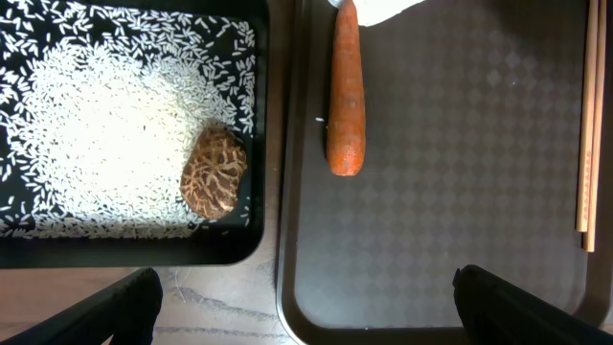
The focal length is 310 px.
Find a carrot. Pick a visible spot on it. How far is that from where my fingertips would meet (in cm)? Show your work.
Where the fingertips would meet: at (305, 282), depth ≈ 9.5 cm
Carrot: at (348, 114), depth ≈ 22.4 cm
Forward = object depth - fingertip depth = 22.4 - 9.5 = 12.9 cm
Right of the fingertips ≈ 2.9 cm
Down from the fingertips ≈ -7.5 cm
Straight-line distance = sqrt(forward^2 + right^2 + down^2) = sqrt(12.9^2 + 2.9^2 + (-7.5)^2) = 15.2 cm
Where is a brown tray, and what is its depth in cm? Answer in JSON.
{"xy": [458, 199], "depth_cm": 26.6}
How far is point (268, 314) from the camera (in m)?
0.243
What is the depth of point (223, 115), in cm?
23.5
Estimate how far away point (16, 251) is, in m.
0.211
